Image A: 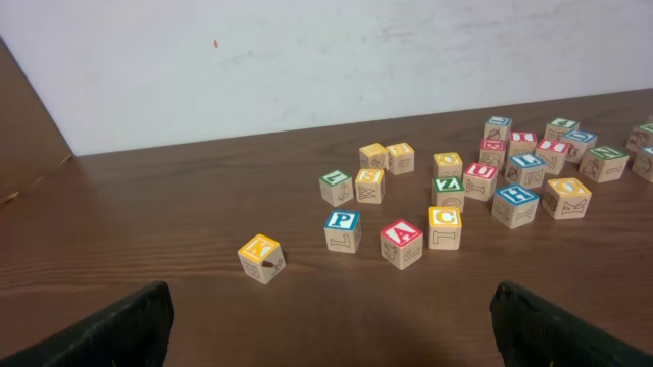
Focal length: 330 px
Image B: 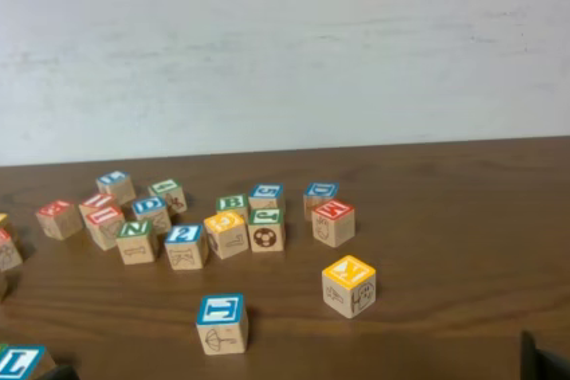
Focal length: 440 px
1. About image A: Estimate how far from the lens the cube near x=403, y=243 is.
29.6 cm
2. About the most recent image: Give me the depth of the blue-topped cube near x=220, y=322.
29.7 cm
